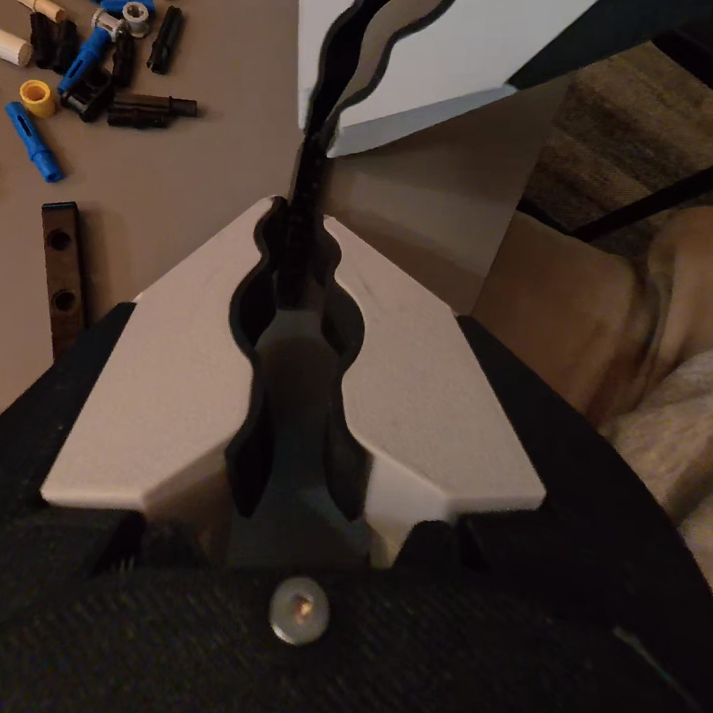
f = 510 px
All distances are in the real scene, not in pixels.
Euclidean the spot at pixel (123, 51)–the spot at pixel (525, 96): 0.143 m
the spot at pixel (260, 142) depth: 0.148 m
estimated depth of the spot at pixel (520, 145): 0.181 m
